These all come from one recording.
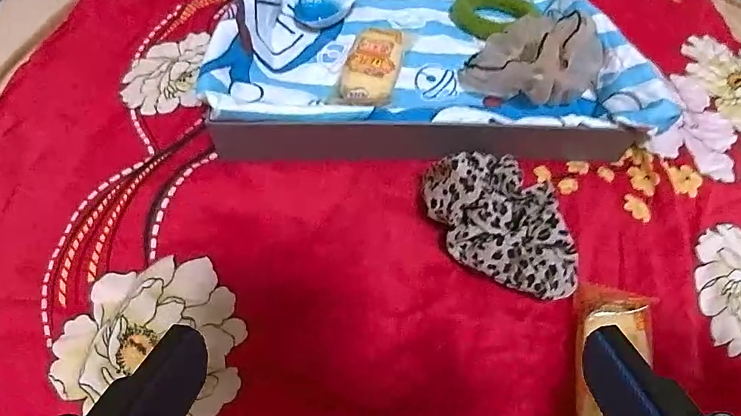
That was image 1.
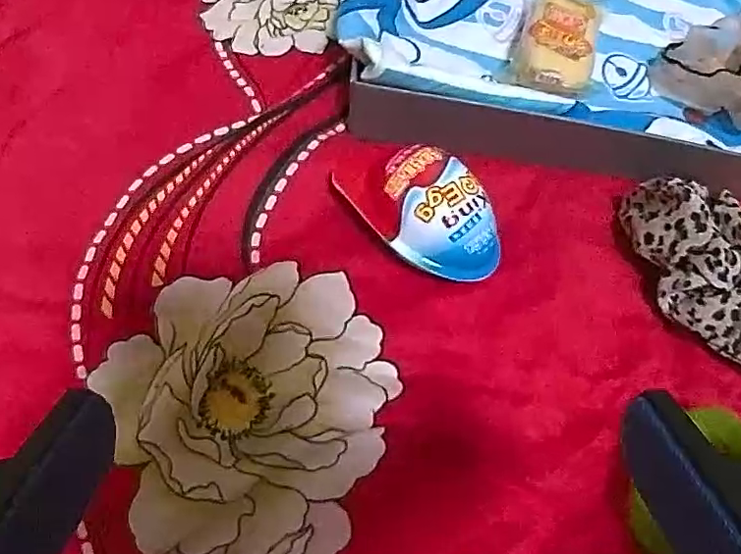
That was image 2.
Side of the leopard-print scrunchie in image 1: right.
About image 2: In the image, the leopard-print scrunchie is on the right.
